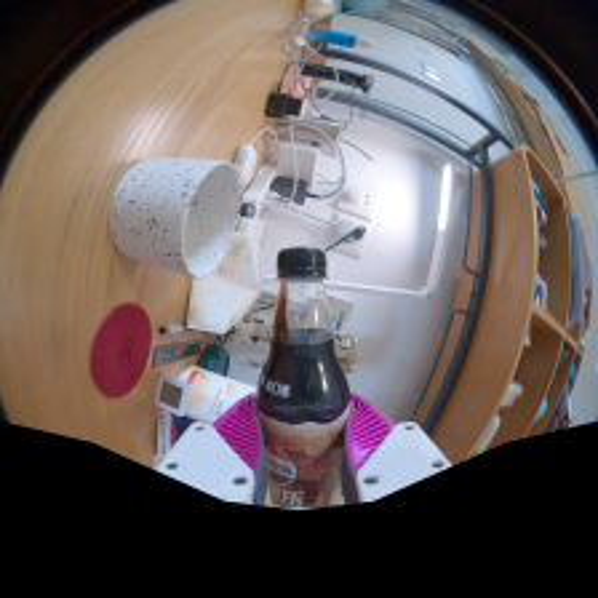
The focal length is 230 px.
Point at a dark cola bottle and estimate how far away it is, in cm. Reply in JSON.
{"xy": [303, 399], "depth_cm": 9.7}
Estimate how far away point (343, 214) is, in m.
0.498
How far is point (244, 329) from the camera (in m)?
0.381
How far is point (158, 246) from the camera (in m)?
0.112
